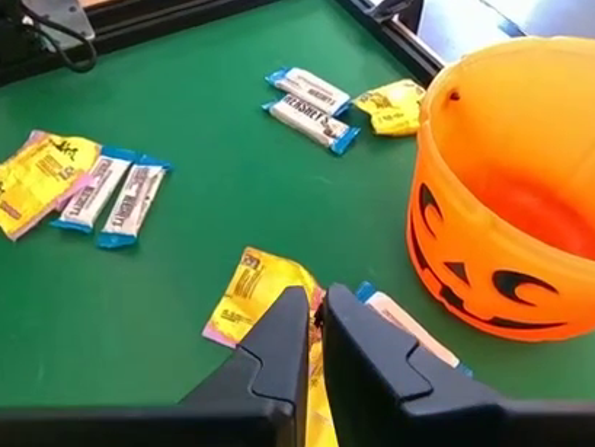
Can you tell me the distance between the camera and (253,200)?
0.398m

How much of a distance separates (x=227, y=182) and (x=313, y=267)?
0.364 ft

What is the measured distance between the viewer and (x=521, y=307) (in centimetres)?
26.8

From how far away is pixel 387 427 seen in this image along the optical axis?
6.3 cm

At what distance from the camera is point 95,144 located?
425mm

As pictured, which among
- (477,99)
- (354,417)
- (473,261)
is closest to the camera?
(354,417)

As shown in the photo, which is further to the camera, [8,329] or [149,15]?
[149,15]

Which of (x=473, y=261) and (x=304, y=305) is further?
(x=473, y=261)

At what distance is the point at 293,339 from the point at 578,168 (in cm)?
35.6

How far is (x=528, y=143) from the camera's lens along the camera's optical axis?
14.15 inches

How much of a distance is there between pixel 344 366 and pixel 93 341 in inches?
11.51

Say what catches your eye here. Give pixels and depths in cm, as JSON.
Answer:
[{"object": "yellow packet", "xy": [392, 108], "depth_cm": 44.2}]

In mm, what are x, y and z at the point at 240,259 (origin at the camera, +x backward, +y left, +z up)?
(-360, 44, -28)

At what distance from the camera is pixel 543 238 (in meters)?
0.369

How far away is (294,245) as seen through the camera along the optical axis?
37.3cm

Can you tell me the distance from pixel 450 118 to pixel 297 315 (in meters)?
0.269

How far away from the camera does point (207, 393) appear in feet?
0.193

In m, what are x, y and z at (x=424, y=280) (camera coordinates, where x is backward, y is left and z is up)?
(-0.330, -0.087, -0.039)
